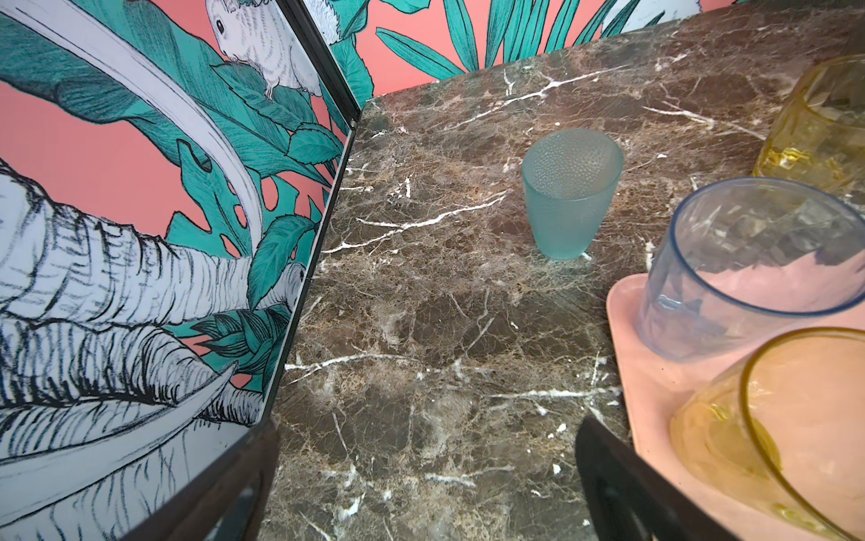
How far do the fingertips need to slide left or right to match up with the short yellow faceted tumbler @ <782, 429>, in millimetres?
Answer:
Right 255 millimetres.
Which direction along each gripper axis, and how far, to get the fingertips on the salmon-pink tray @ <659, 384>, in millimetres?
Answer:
Right 206 millimetres, down 118 millimetres, forward 125 millimetres.
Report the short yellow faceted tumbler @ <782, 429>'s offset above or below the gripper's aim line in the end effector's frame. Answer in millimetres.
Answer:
Down 108 millimetres.
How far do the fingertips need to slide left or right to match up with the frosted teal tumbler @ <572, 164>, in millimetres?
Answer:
Right 132 millimetres.
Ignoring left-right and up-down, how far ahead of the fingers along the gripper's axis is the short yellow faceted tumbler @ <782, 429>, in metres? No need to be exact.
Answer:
0.08 metres.
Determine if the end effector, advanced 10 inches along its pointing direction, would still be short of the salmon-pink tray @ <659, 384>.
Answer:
No.
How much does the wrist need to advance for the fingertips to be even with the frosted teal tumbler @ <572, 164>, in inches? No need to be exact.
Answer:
8 inches.
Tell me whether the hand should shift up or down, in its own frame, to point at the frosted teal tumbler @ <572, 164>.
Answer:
Up.
